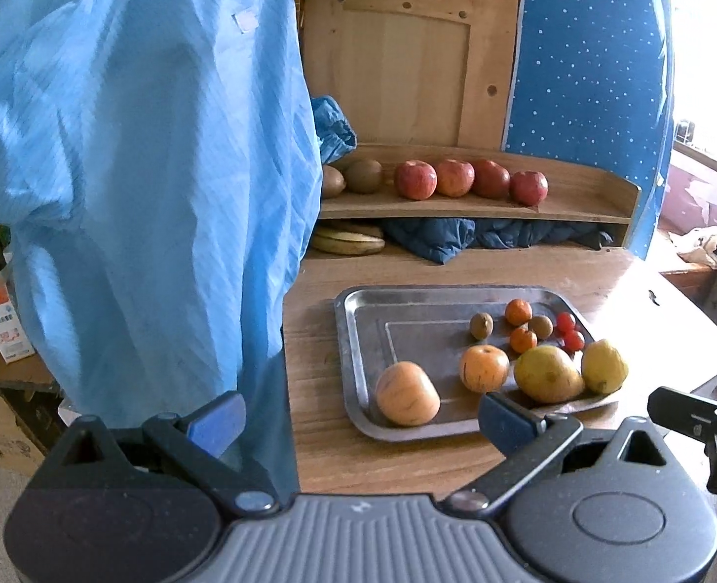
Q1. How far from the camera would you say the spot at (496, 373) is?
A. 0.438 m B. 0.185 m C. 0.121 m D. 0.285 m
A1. D

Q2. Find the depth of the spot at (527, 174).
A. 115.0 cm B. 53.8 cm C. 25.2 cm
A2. B

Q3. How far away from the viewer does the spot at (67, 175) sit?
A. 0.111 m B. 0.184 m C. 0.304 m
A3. B

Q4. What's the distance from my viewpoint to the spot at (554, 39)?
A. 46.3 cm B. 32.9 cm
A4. A

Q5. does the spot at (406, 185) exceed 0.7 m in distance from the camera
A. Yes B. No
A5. B

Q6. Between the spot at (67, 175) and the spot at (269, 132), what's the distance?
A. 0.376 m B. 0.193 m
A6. B

